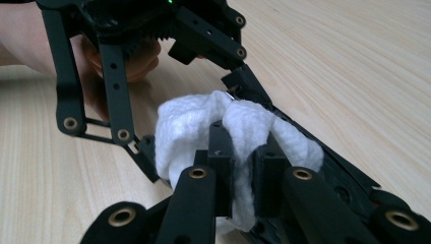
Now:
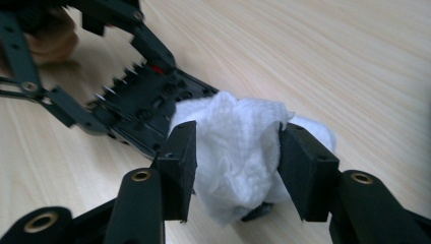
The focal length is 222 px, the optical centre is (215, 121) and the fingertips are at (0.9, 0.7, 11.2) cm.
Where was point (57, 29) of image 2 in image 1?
[145, 55]
